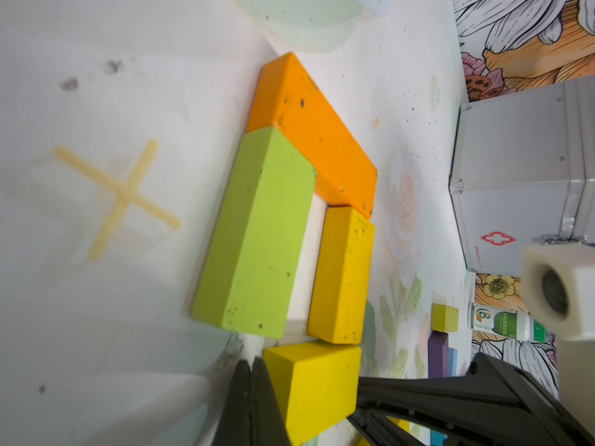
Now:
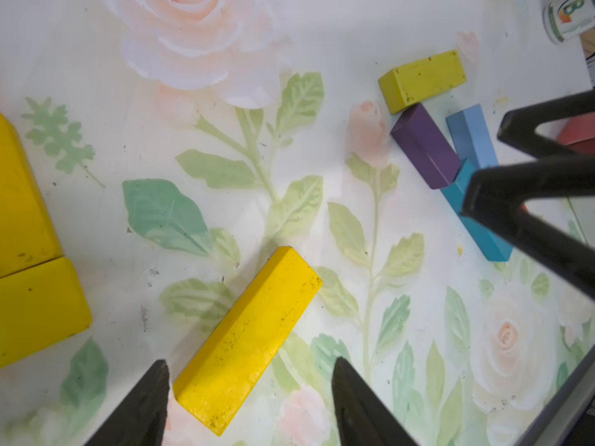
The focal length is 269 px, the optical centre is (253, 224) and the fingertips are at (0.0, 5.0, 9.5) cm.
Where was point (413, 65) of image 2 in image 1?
[450, 308]
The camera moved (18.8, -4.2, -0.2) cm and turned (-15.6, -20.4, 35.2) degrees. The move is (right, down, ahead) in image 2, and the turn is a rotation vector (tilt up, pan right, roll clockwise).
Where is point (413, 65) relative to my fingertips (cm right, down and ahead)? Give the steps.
In image 1: (450, 308)
Lens distortion: small
Without the rotation = (450, 308) rotated by (15.6, 20.4, -35.2) degrees = (659, 27)
Shift in x = 659 − 413 = 246 px
Pixels from centre = 659 − 253 = 406 px
Depth = (focal length × move right − pixels from centre × move ahead) / shift = (269 × 18.8 − 406 × (-0.2)) / 246 = (5057.2 − (-81.2)) / 246 = 5138.4 / 246 = 20.9 cm
Right of the camera ≈ 12.4 cm
Down from the camera ≈ -11.6 cm
From the fingertips = (right, down, depth) − fingertips = (12.4, -11.6, 20.9) − (0.0, 5.0, 9.5) = (12.4, -16.6, 11.4) cm
Between the fingers? no
